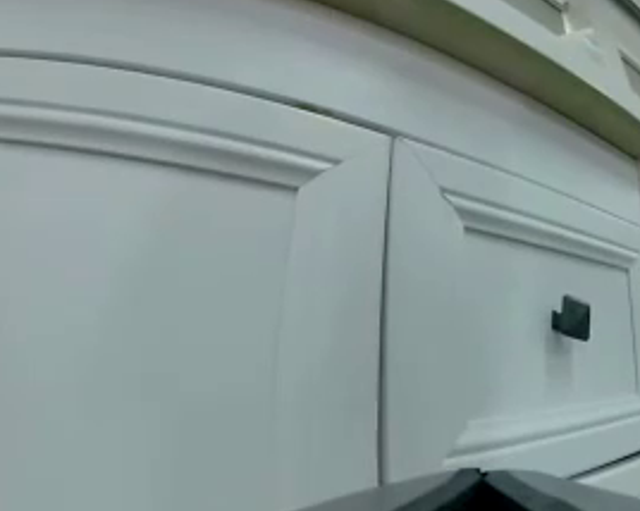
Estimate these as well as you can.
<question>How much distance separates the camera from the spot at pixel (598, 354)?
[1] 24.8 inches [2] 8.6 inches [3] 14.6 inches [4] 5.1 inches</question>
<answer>[2] 8.6 inches</answer>
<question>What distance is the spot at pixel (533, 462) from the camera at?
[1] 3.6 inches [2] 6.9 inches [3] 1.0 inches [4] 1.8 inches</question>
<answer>[2] 6.9 inches</answer>
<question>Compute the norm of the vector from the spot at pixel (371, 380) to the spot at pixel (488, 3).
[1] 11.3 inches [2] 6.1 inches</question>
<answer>[1] 11.3 inches</answer>
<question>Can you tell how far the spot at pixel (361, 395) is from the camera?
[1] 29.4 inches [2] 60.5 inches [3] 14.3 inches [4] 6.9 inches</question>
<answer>[4] 6.9 inches</answer>
